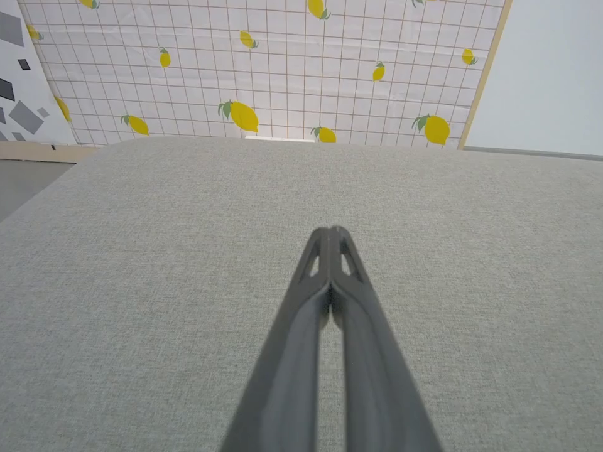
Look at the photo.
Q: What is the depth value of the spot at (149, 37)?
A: The spot at (149, 37) sits about 29.8 in away.
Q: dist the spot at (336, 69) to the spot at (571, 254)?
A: About 27.3 in.
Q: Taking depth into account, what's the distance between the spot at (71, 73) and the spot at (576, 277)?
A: Just about 44.3 in.
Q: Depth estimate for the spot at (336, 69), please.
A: Depth: 30.5 in.
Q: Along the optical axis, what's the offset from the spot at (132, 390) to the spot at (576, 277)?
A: Estimated 2.0 in.
